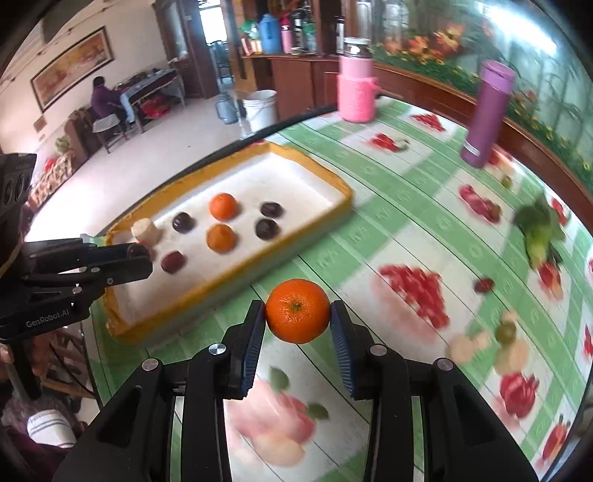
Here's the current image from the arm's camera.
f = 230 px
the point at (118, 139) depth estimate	99.4 in
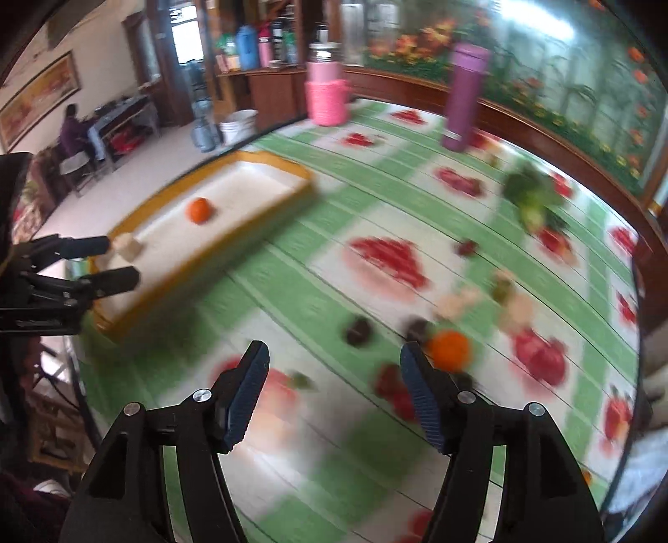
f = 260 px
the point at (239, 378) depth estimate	3.3 in
